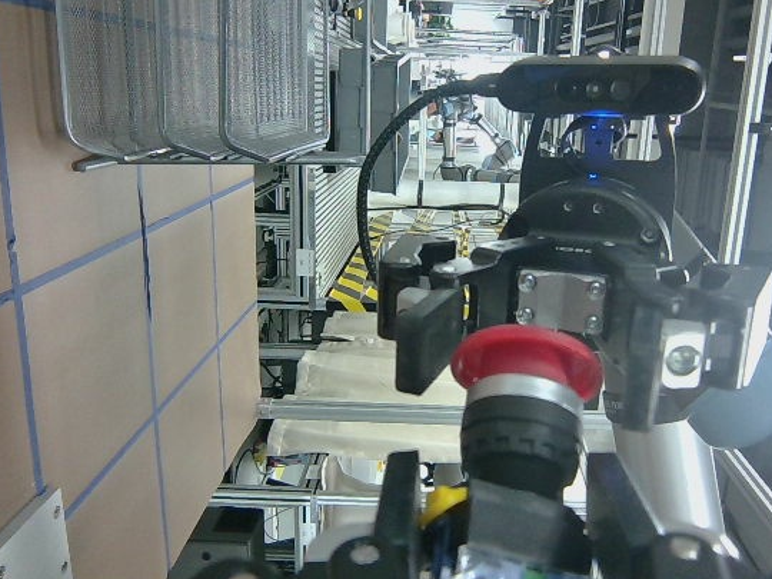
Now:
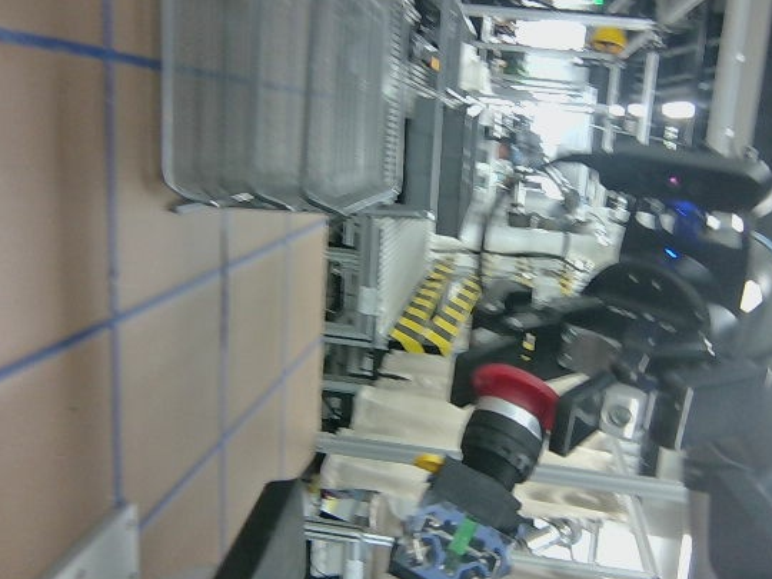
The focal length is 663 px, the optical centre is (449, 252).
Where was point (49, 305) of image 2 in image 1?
out of view
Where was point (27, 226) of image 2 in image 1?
out of view
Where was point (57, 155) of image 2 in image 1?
out of view
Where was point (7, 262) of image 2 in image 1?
out of view
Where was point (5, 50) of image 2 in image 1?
out of view
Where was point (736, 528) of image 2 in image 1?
on the gripper
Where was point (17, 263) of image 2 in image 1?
out of view
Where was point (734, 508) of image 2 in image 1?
on the gripper
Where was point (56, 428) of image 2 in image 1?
out of view
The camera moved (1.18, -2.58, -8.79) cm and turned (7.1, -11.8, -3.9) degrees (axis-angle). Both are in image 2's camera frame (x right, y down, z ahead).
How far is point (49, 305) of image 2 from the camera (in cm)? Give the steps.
Match in image 1: out of view, so can't triangulate
Estimated depth ≈ 50.1 cm
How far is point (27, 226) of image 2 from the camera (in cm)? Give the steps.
Match in image 1: out of view, so can't triangulate
Estimated depth ≈ 47.4 cm
